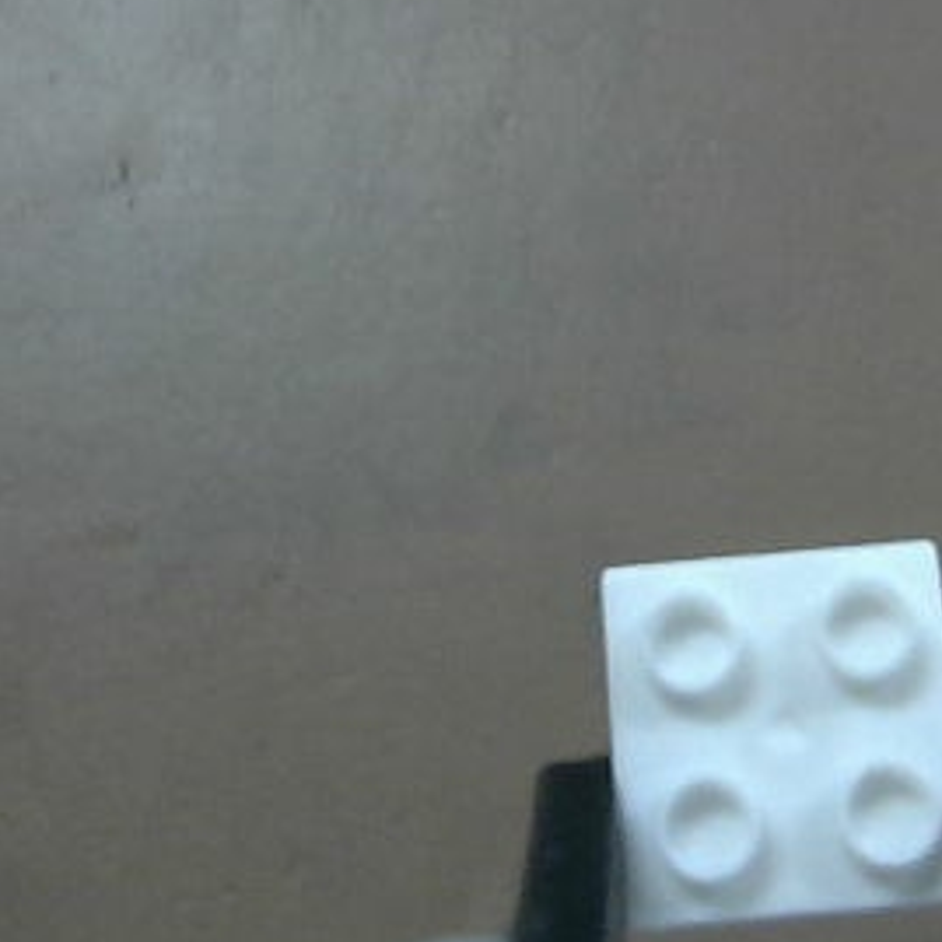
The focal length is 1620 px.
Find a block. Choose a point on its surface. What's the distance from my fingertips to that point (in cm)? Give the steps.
Where the fingertips would meet: pixel (796, 878), depth ~ 16.0 cm
Block: pixel (786, 716), depth ~ 14.4 cm
Ahead = object depth - fingertip depth = 14.4 - 16.0 = -1.6 cm
Right of the fingertips ~ -0.2 cm
Down from the fingertips ~ -2.0 cm
Distance = sqrt(ahead**2 + right**2 + down**2) = sqrt((-1.6)**2 + (-0.2)**2 + (-2.0)**2) = 2.6 cm
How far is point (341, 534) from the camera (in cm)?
23.0
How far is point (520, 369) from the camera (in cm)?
23.8
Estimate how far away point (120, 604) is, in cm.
22.6
